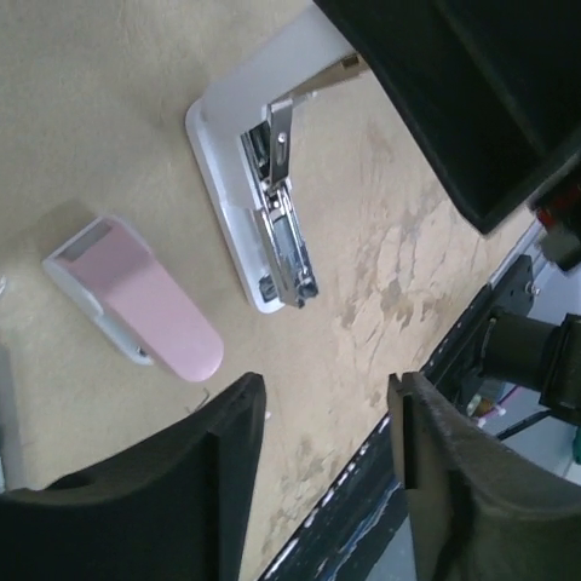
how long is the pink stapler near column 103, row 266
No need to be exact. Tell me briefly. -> It measures roughly 0.07 m.
